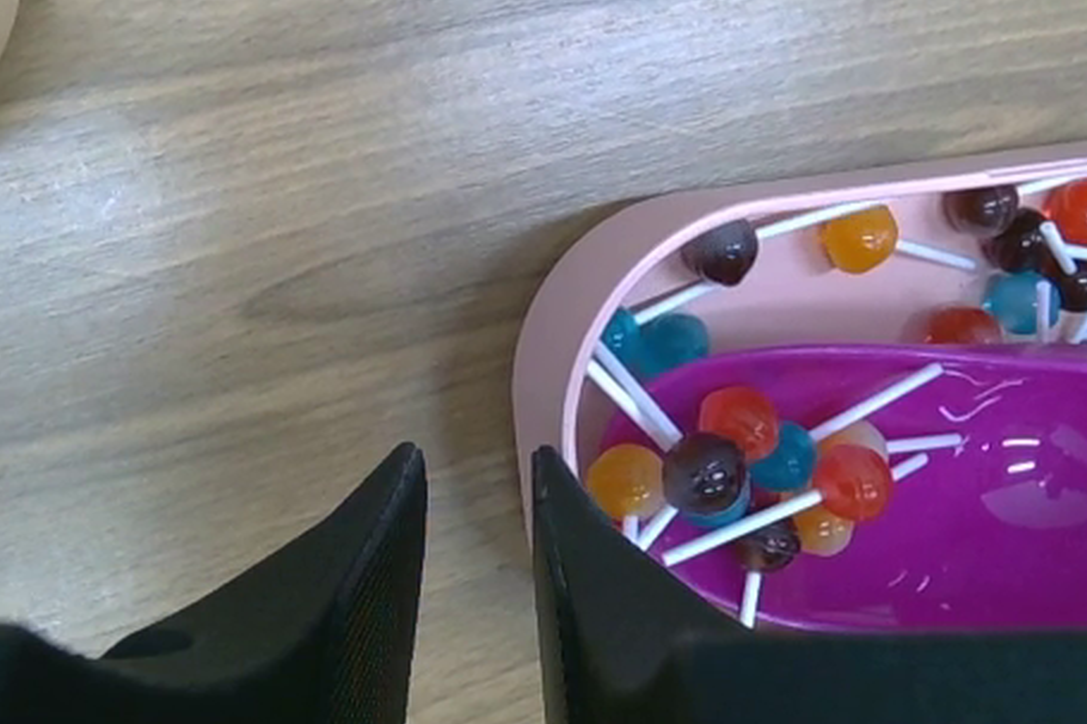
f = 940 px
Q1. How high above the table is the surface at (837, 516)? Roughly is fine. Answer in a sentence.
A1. Its height is 4cm.

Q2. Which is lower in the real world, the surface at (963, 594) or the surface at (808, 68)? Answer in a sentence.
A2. The surface at (808, 68) is lower.

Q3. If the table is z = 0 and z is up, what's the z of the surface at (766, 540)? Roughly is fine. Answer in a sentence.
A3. It's 4cm up.

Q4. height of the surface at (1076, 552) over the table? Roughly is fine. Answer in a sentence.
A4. Its height is 5cm.

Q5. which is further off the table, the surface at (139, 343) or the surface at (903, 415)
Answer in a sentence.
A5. The surface at (903, 415) is higher.

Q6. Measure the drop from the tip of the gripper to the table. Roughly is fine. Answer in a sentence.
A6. The tips are 4cm up.

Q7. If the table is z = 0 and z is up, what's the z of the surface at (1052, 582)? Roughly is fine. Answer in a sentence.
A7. It's 5cm up.

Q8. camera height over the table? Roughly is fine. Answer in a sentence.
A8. It's 18cm up.

